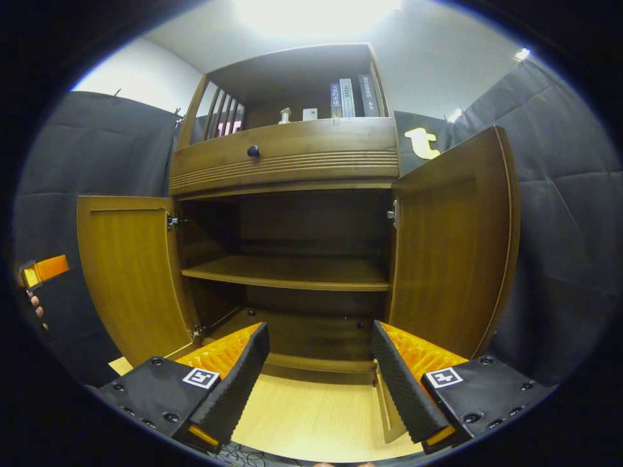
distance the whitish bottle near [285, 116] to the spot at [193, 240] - 21.5 in
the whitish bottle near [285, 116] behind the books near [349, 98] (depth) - 5.5 in
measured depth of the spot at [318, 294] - 31.1 in
